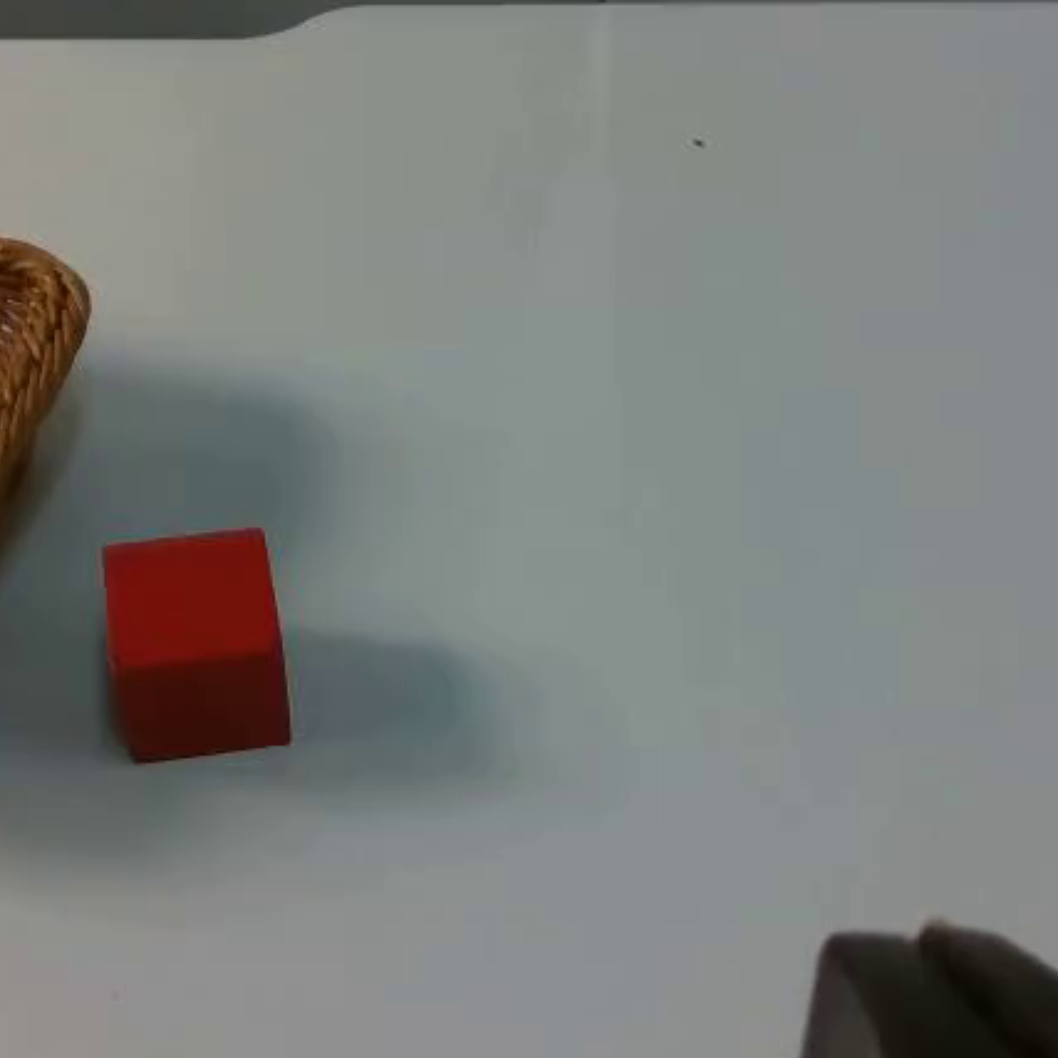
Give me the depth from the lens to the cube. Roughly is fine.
approximately 426 millimetres
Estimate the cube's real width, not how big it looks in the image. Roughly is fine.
approximately 50 millimetres
